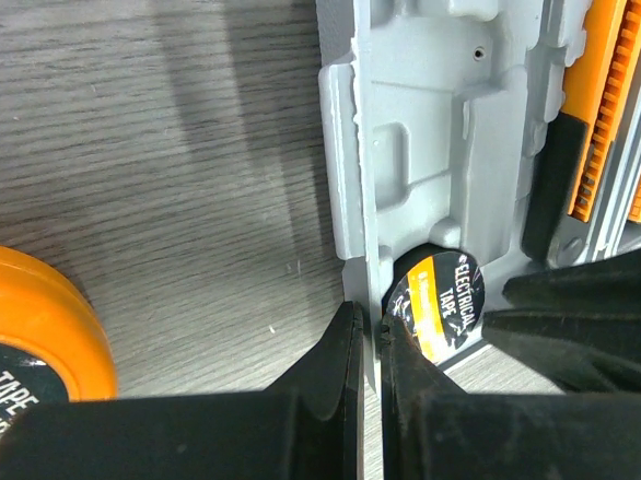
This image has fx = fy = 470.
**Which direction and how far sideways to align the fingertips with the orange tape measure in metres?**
0.066 m left

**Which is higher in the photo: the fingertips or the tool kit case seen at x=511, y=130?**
the tool kit case seen at x=511, y=130

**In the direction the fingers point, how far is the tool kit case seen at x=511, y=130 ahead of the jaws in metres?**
0.041 m

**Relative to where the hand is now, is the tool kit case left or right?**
right

